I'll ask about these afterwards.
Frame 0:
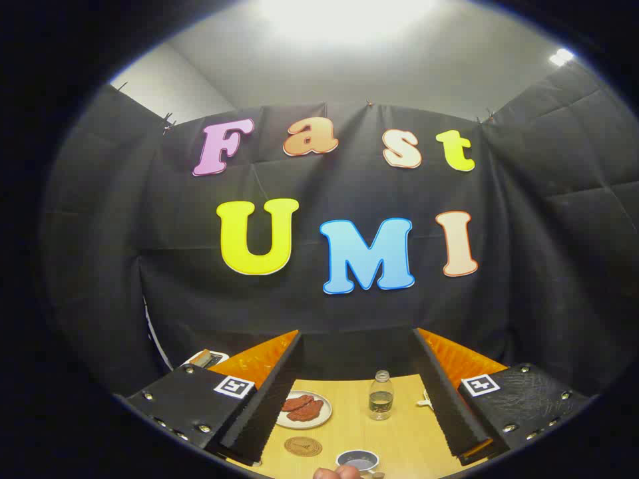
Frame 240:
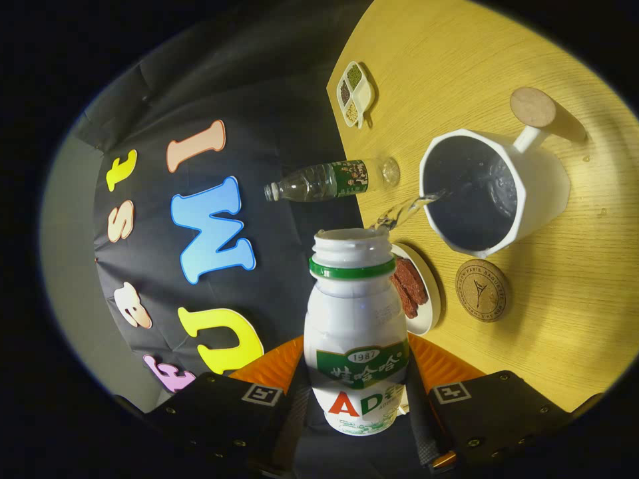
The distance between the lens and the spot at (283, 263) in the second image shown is 67.7 cm.
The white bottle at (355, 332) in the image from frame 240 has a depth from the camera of 8.8 cm.
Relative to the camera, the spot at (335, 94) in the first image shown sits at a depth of 91.5 cm.
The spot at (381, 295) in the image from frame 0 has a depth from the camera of 73.4 cm.
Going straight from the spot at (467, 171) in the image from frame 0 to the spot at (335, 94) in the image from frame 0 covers 81.3 cm.
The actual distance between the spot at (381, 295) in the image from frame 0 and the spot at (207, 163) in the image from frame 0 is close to 96.7 cm.
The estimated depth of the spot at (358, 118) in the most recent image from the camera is 40.4 cm.
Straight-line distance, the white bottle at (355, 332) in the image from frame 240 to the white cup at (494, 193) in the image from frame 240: 16.1 cm.
